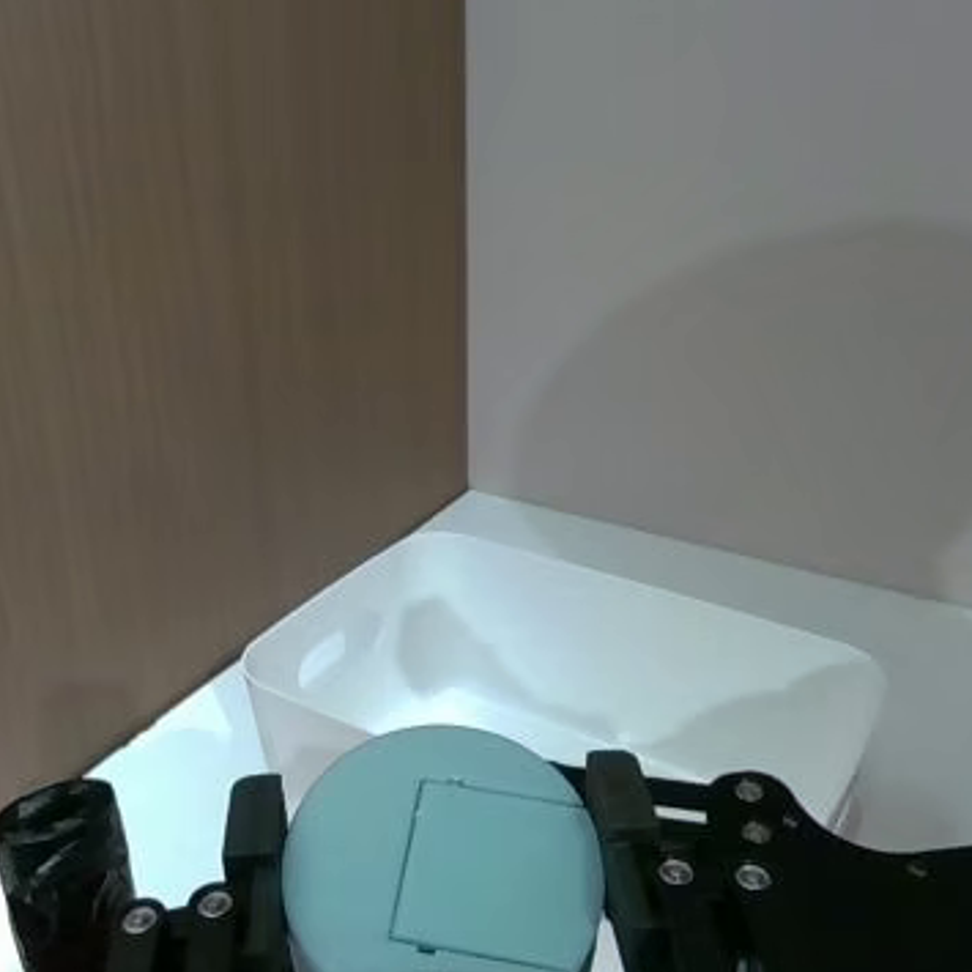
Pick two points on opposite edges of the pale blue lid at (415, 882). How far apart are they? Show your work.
True size ≈ 4.8 cm
Endpoints: (284, 894), (598, 867)
Size in pixels = √((598 - 284)² + (894 - 867)²) = 315 px
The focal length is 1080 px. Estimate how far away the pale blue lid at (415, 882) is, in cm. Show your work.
Distance = focal length · true size / size in pixels = 1080 · 4.8 / 315 = 16.5 cm
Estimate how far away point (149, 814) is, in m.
0.63
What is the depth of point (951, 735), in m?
0.67
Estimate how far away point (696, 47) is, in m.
0.76
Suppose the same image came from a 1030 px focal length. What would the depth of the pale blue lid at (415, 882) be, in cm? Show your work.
Distance = focal length · true size / size in pixels = 1030 · 4.8 / 315 = 15.7 cm
